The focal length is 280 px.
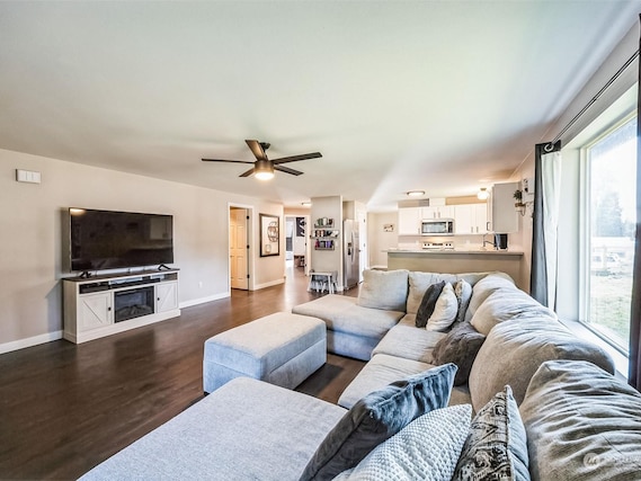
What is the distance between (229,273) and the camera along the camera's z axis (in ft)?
20.9

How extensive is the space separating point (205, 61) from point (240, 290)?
6.09 meters

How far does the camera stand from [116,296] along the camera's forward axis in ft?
12.6

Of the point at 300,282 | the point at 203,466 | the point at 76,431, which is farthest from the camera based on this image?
the point at 300,282

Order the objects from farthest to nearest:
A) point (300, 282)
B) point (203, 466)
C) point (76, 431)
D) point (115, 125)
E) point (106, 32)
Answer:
1. point (300, 282)
2. point (115, 125)
3. point (76, 431)
4. point (106, 32)
5. point (203, 466)

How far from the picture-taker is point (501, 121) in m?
2.70

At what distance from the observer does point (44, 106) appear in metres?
2.18

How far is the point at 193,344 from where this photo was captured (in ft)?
11.3

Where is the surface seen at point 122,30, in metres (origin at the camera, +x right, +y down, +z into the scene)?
(-1.05, -1.10, 1.43)

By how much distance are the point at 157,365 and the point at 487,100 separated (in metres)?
3.89

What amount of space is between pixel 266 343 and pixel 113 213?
11.1 feet

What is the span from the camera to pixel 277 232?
26.2 feet

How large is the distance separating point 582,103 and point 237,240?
21.9 feet

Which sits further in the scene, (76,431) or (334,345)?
(334,345)

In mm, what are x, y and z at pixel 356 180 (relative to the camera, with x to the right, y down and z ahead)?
(639, -1092, 5206)

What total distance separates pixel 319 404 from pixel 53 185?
4.39 metres

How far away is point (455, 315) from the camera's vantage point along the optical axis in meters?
2.68

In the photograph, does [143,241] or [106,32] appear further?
[143,241]

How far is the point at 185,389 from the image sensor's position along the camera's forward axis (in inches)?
95.1

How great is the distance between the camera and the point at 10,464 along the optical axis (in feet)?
5.15

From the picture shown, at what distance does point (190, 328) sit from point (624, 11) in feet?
16.0

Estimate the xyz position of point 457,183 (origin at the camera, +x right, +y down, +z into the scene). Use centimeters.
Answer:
(266, -112, 566)

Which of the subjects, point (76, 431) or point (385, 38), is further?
point (76, 431)
